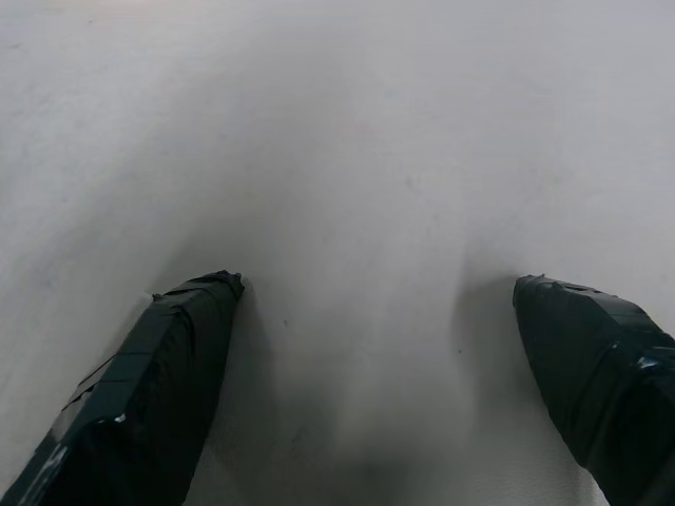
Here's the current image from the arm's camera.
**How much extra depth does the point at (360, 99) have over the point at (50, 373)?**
5.8 cm

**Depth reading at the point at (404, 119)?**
14.1 cm

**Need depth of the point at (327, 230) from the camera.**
11.3 cm

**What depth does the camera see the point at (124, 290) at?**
10.3 cm

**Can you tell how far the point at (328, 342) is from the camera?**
9.5 cm

